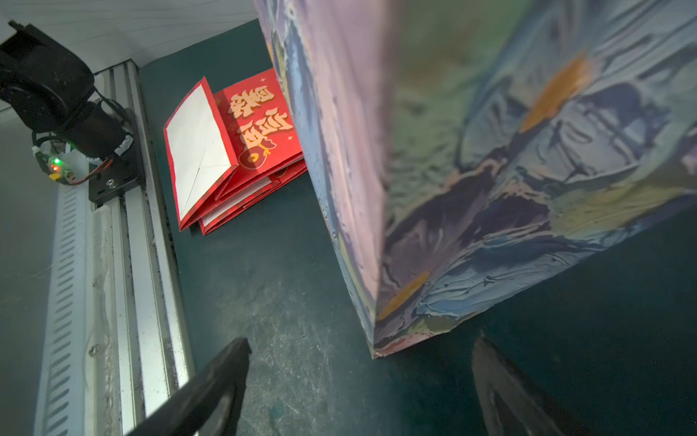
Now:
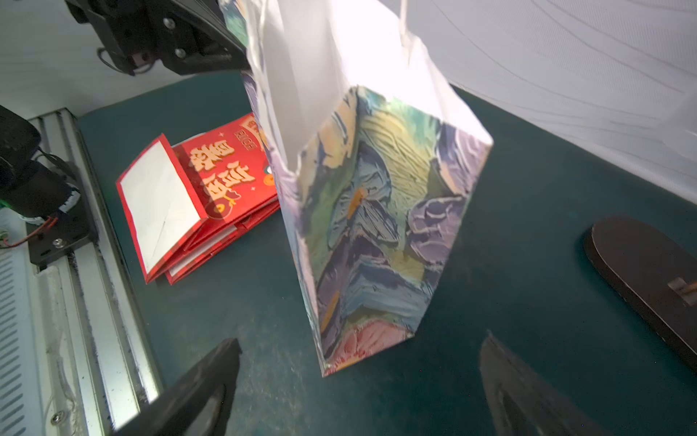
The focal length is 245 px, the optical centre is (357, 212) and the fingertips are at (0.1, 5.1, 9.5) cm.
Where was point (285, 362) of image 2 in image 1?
[311, 336]
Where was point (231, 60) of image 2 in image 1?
out of view
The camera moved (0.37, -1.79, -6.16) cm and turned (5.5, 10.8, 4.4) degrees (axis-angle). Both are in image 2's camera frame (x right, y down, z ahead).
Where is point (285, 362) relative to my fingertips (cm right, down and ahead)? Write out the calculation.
Same point in image 1: (311, 336)
Lens distortion: small, but non-square pixels can throw off triangulation
Depth by eye ≈ 27.2 cm
Right of the camera ≈ -8.0 cm
Down from the camera ≈ 15.5 cm
Offset = (right, down, depth) - fingertips = (-8.0, 15.5, 27.2) - (0.1, 5.1, 9.5) = (-8.1, 10.4, 17.7) cm
Would the fingertips close on that exact spot? no
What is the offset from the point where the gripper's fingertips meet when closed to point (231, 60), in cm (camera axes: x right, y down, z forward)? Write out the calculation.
Same point in image 1: out of view, so can't triangulate
Depth by eye ≈ 22.4 cm
Right of the camera ≈ -11.5 cm
Down from the camera ≈ -13.0 cm
Offset = (right, down, depth) - fingertips = (-11.5, -13.0, 22.4) - (0.1, 5.1, 9.5) = (-11.6, -18.1, 12.9) cm
Would the fingertips close on that exact spot? no
